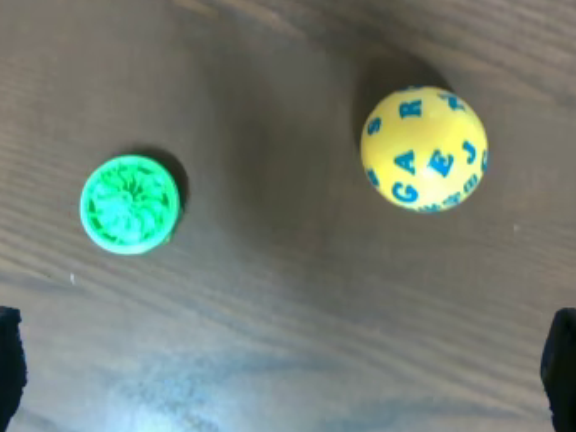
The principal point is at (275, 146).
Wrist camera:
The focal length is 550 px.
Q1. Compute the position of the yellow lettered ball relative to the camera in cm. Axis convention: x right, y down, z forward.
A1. 7.1, -0.7, 26.3

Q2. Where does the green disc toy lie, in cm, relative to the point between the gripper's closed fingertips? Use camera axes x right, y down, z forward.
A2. -7.7, -0.2, 19.1

